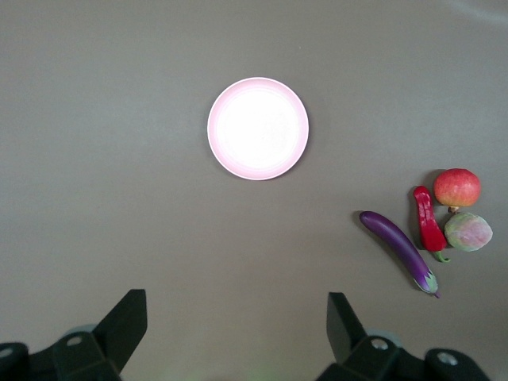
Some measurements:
Suppose the image is cut in two down the middle and only the left piece is saved. Is the purple eggplant at pixel (378, 224) in the saved piece? Format: JSON
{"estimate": "no"}
With col = 1 - int(2 * x / width), which index would the purple eggplant at pixel (378, 224) get, column 1 or column 0? Format: JSON
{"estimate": "column 0"}
